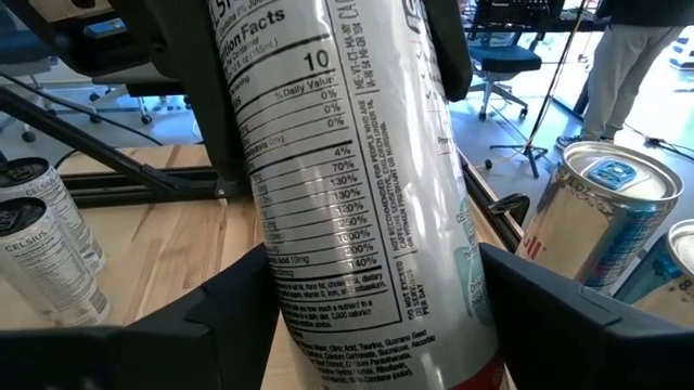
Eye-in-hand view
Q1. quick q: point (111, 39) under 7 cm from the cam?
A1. No

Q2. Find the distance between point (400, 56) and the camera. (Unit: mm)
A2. Around 75 mm

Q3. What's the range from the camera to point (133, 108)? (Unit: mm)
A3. Around 2689 mm

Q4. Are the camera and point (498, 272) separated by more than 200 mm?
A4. No

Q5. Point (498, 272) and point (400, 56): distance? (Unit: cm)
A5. Around 5.7 cm

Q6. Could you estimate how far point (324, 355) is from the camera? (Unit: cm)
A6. Around 7.7 cm

